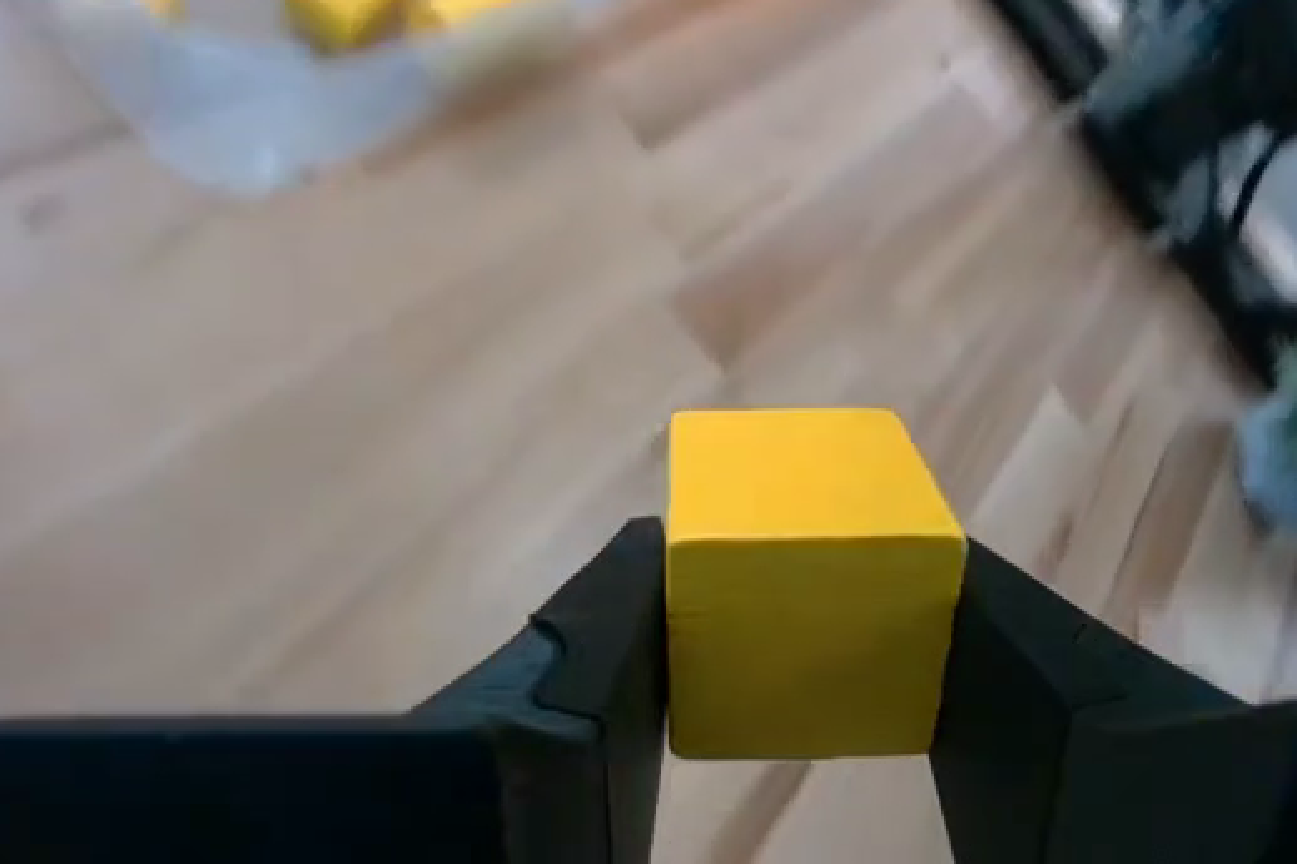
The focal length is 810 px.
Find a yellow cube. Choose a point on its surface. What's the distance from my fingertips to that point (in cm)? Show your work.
Where the fingertips would meet: at (791, 562), depth ≈ 11.0 cm
Yellow cube: at (815, 504), depth ≈ 8.8 cm
Ahead = object depth - fingertip depth = 8.8 - 11.0 = -2.2 cm
Right of the fingertips ≈ 0.0 cm
Down from the fingertips ≈ -1.0 cm
Distance = √(ahead² + right² + down²) = √((-2.2)² + 0.0² + (-1.0)²) = 2.4 cm
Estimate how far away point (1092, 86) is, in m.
0.550
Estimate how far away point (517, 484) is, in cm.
27.7
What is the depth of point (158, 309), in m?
0.237
